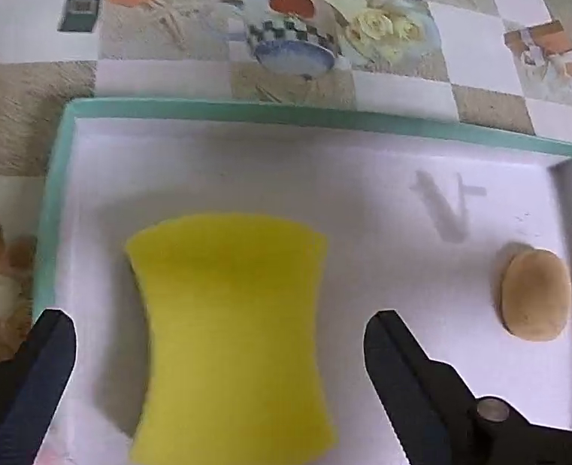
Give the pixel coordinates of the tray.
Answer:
[324,120]

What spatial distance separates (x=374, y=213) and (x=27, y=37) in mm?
196

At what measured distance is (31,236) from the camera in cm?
17.6

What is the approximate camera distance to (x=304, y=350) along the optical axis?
0.165 meters

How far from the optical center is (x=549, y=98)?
0.282 meters

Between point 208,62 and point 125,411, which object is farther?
point 208,62

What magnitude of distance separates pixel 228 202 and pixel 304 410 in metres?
0.093

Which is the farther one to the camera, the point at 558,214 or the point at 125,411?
the point at 558,214

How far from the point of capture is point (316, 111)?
7.73 inches

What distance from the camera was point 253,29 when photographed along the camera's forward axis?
22.7 cm

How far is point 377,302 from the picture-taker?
208 mm

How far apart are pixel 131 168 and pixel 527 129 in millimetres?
241

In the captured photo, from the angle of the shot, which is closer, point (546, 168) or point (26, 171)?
point (26, 171)

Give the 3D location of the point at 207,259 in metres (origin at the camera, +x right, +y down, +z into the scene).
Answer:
(-0.027, 0.009, 0.160)

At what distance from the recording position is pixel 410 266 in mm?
217

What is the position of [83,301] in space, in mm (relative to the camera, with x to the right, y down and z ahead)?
(-82, 29, 174)

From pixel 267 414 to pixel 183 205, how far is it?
3.69 inches

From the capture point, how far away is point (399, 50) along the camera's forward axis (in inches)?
9.84
